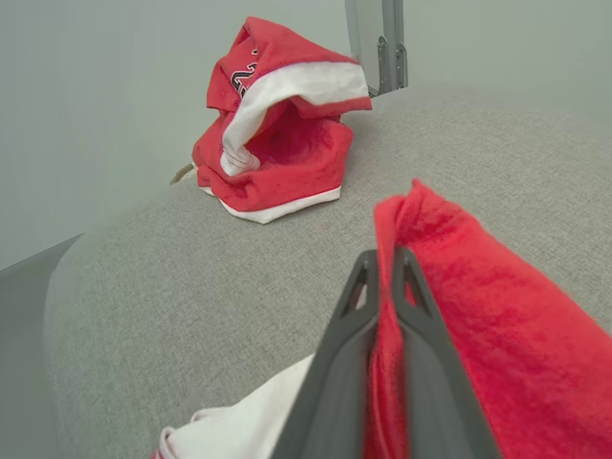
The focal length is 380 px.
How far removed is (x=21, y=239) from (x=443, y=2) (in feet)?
3.15

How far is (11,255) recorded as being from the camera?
80.8 centimetres

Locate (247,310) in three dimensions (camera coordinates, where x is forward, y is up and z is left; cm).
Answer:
(24.1, -5.0, 3.5)

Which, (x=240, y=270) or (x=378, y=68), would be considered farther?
(x=378, y=68)

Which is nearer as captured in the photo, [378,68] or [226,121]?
[226,121]

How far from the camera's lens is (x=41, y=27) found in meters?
0.66

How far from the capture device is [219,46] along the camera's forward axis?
768mm

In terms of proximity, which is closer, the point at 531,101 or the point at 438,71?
the point at 531,101

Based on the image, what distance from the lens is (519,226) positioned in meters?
0.23

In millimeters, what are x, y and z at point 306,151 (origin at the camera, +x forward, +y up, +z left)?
(313, 64, -1)

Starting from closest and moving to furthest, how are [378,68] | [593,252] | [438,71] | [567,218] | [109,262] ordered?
1. [593,252]
2. [567,218]
3. [109,262]
4. [438,71]
5. [378,68]

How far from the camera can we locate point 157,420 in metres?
0.21

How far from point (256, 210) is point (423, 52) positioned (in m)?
0.78

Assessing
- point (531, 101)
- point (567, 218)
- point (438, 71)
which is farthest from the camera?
point (438, 71)

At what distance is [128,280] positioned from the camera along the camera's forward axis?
11.67 inches

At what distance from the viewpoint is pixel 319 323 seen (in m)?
0.22

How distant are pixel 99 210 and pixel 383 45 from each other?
0.76 metres

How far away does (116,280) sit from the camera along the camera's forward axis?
0.30 metres

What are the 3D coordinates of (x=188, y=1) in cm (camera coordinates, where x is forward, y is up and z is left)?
(71.0, 40.9, 20.8)

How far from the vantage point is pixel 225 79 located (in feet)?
1.16

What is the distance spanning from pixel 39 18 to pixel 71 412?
2.163 feet

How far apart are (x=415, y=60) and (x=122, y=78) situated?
2.101 feet

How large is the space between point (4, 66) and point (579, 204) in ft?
2.72
